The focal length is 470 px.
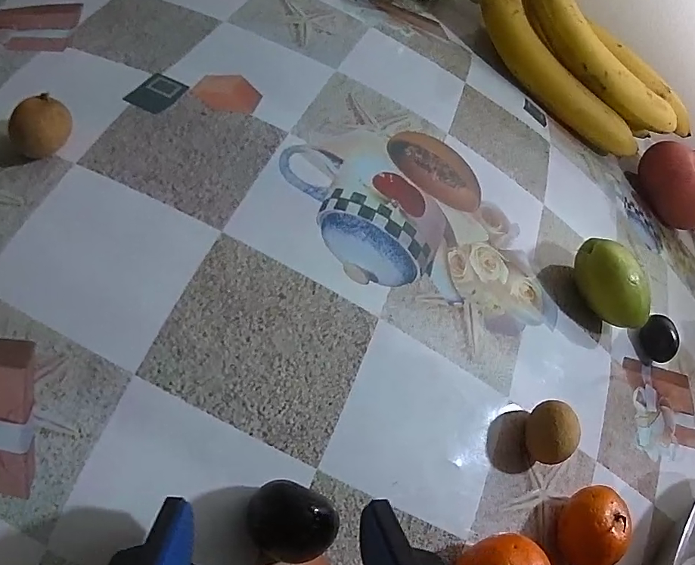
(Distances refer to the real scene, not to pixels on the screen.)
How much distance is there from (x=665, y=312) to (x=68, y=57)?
390 millimetres

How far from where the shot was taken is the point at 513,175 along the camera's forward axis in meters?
0.253

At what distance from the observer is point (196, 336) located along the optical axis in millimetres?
147

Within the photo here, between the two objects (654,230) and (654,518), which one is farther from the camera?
(654,230)

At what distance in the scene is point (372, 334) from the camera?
17.3 cm

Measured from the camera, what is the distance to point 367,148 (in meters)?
0.215

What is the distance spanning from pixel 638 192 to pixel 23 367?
424mm

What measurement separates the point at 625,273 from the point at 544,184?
77 millimetres

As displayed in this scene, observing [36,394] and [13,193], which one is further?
[13,193]

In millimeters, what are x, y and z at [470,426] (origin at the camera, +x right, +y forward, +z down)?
(50, 174, 55)

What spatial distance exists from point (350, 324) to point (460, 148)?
0.428ft

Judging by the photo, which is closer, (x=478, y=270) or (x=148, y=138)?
(x=148, y=138)

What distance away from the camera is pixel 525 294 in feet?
0.712

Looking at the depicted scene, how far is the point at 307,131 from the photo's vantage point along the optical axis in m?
0.206

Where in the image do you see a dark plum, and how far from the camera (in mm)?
(293, 521), 114 mm

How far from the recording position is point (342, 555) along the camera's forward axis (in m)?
0.134

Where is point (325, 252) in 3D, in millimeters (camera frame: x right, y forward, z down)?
(-8, 181, -12)

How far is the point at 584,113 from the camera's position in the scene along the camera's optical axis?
30.1 cm
